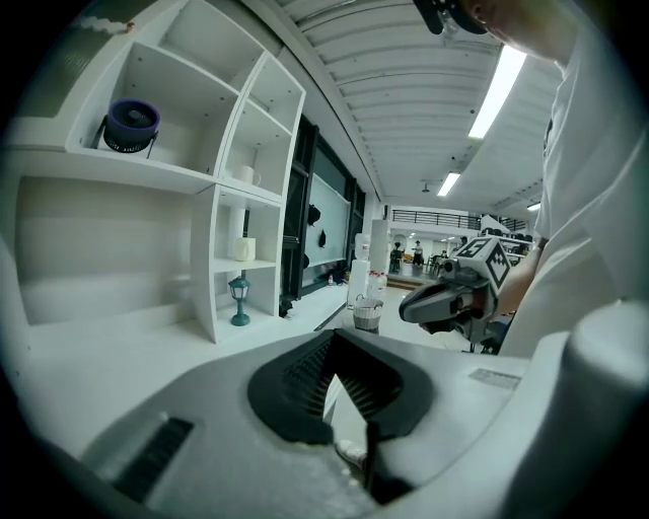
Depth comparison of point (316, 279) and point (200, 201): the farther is point (316, 279).
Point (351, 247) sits 3.39 m from the camera.
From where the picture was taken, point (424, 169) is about 2.65 m away.
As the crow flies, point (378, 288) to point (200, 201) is 3.36 m.
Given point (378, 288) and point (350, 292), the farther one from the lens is point (378, 288).
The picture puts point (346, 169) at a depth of 2.83 m.
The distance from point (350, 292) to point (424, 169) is 2.97 m.
